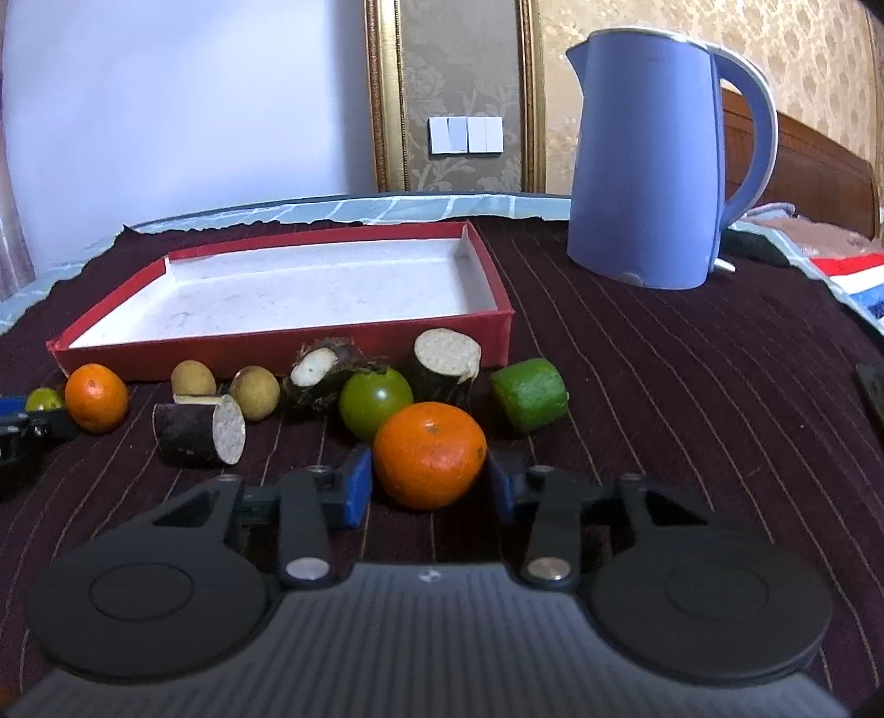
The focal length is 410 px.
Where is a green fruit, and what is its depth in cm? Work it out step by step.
Location: (373, 397)
Edges: (345, 424), (399, 373)
Size in pixels = sqrt((399 - 345)**2 + (424 - 373)**2) = 74 px
True size ~ 3.1 cm
Distance = focal length * true size / size in pixels = 410 * 3.1 / 74 = 17.2 cm
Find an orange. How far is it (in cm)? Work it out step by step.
Location: (431, 449)
Edges: (383, 486), (475, 421)
Size in pixels = sqrt((475 - 383)**2 + (486 - 421)**2) = 113 px
True size ~ 4.1 cm
Distance = focal length * true size / size in pixels = 410 * 4.1 / 113 = 14.9 cm
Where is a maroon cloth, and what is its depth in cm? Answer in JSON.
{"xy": [722, 390], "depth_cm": 18.7}
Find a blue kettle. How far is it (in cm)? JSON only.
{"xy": [652, 212], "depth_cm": 28.8}
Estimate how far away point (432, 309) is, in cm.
28.2
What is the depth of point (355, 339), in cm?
20.5
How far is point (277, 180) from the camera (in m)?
0.944
